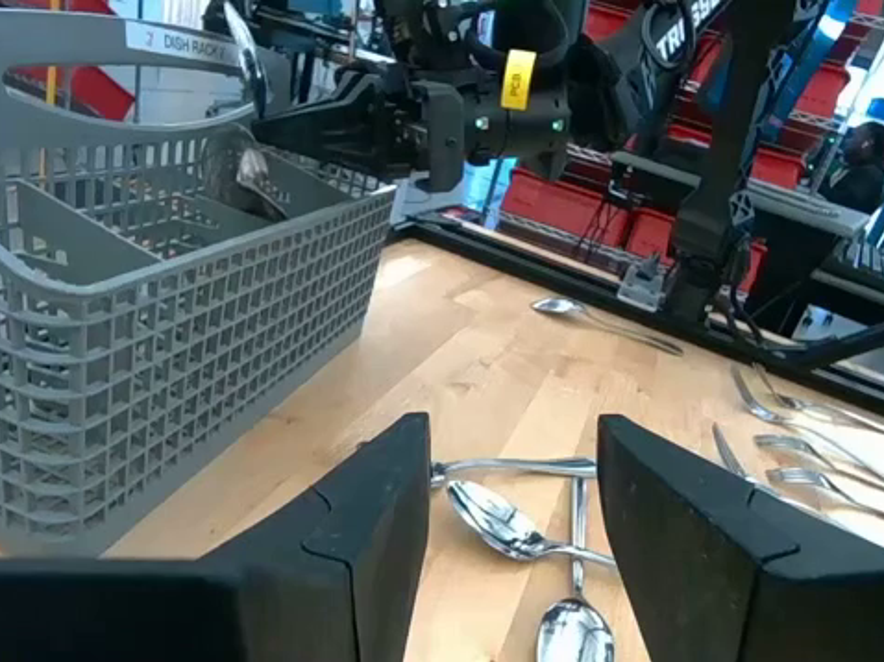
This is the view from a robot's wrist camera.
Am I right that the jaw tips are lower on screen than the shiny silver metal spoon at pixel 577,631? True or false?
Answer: False
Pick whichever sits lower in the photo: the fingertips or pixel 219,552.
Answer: Pixel 219,552
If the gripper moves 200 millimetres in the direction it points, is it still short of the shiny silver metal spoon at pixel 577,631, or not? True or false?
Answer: False
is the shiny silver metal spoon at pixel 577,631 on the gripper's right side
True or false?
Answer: True
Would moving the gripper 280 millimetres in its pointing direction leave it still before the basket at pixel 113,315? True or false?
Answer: False
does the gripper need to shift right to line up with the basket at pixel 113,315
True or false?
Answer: False
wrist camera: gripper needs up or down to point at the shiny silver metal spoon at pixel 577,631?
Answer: Down
